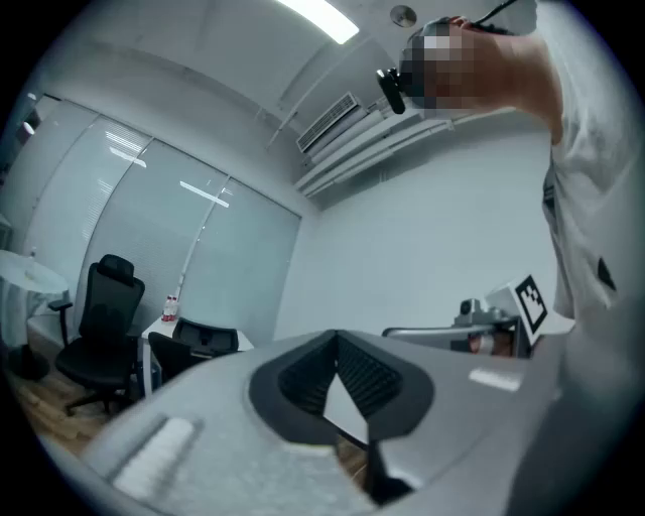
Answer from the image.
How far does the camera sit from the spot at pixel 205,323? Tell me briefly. About 4.1 ft.
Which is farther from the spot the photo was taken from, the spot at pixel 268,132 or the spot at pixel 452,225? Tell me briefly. It would be the spot at pixel 268,132.
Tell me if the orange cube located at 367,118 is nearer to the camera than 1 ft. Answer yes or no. I can't find the orange cube in this picture.
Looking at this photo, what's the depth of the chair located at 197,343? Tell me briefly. Looks like 1.8 ft.
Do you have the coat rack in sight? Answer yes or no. No.
